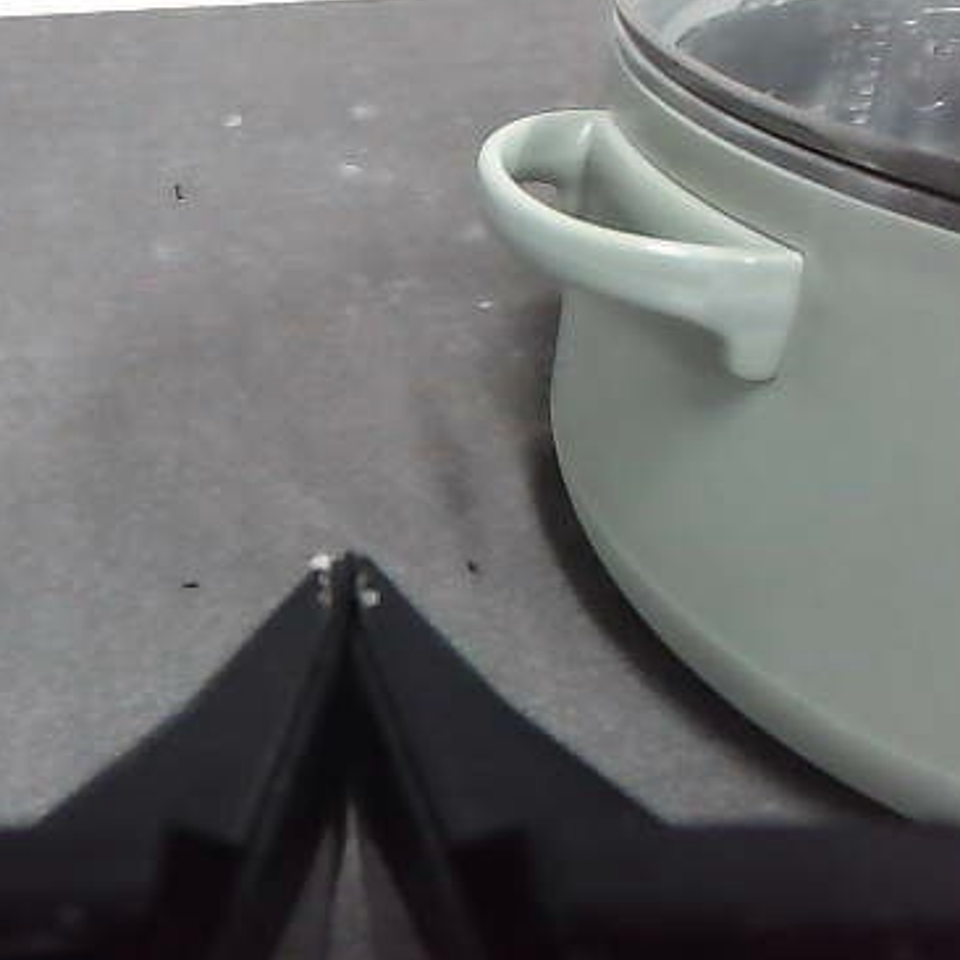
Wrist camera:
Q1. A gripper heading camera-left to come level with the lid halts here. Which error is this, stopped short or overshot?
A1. Overshot.

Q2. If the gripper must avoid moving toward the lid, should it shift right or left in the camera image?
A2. Left.

